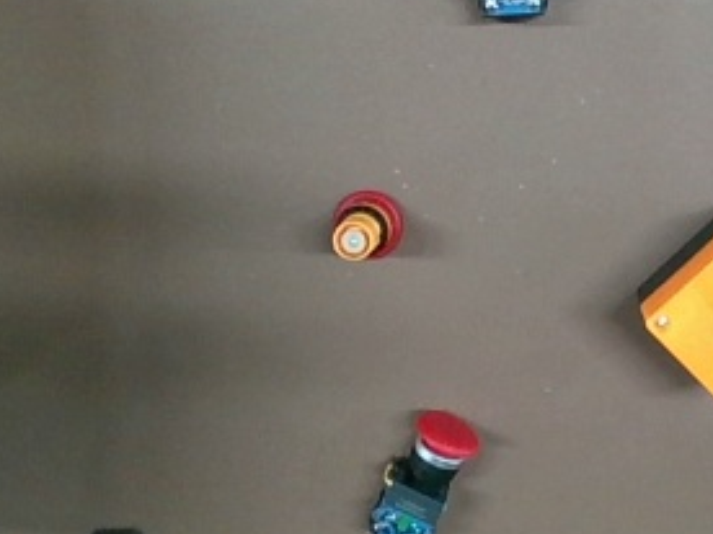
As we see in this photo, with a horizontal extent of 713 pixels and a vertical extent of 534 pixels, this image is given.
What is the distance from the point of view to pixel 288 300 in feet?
1.907

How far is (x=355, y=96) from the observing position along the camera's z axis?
1.793 feet

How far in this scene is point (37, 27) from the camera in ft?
1.873

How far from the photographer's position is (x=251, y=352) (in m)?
0.593

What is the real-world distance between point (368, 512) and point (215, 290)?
158 millimetres

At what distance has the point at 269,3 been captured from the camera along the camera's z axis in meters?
0.544

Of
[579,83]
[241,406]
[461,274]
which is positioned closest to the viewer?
[579,83]

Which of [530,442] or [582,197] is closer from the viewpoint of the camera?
[582,197]

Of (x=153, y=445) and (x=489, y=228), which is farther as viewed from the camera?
(x=153, y=445)

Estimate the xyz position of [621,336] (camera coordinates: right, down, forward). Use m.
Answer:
(0.149, 0.040, 0.550)

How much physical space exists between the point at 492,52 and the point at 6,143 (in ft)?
0.899

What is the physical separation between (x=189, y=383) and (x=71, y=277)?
9.0 centimetres

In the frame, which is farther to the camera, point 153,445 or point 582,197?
point 153,445

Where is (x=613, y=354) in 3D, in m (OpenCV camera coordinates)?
(0.145, 0.050, 0.553)

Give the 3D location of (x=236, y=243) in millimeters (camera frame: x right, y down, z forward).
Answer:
(-65, -13, 579)

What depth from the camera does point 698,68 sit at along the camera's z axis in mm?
508

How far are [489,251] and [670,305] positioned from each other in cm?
11.2

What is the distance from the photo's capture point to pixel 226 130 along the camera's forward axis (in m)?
0.565

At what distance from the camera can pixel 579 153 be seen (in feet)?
1.741

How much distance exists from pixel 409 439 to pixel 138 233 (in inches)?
7.59

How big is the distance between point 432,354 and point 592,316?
0.307 feet

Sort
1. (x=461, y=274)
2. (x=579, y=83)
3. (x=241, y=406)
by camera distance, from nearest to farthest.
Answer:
(x=579, y=83), (x=461, y=274), (x=241, y=406)

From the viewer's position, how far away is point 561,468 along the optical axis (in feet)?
1.887
